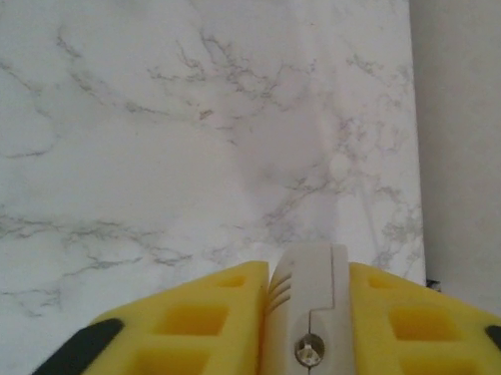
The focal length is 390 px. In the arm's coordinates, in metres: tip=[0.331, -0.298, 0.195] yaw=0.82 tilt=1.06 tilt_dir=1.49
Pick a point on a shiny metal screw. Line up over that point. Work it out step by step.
Shiny metal screw: pixel (309, 347)
Going straight down, the gripper lands at: (25, 226)
Gap right in the image ≈ -0.020 m (measured in the arm's xy plane; from this camera angle, the point appears right of the landing spot)
Gap up in the image ≈ -0.005 m
Image right, in the arm's axes = (cos(yaw), sin(yaw)) = (cos(0.82), sin(0.82)) = (0.682, 0.731)
Image up, in the arm's axes = (-sin(yaw), cos(yaw)) = (-0.731, 0.682)
Move = gap right × image right + gap up × image up = -0.020 × (0.682, 0.731) + (-0.005) × (-0.731, 0.682) = (-0.010, -0.018) m
New position = tip + move = (0.331, -0.298) + (-0.010, -0.018) = (0.321, -0.316) m
Distance to move = √((-0.010)² + (-0.018)²) = 0.021 m
Lined up before the move (within 0.02 m)? 0.021 ≥ 0.02, so no
